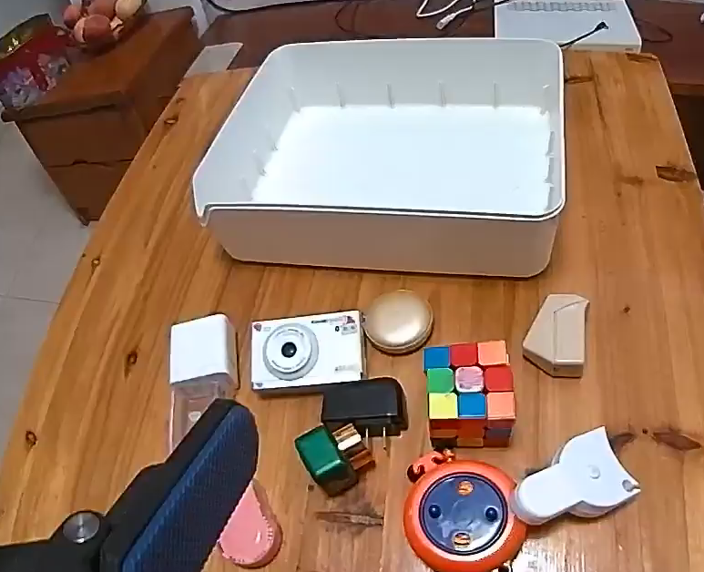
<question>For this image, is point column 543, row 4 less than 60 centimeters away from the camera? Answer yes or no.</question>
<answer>No.</answer>
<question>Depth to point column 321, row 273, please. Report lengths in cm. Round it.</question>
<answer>50 centimeters.</answer>
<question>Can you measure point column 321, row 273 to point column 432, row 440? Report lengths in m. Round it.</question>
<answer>0.19 meters.</answer>
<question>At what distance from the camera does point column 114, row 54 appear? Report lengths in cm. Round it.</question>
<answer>133 centimeters.</answer>
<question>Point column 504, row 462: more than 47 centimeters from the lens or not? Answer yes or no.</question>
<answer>No.</answer>
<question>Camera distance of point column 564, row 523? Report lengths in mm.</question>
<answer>332 millimeters.</answer>
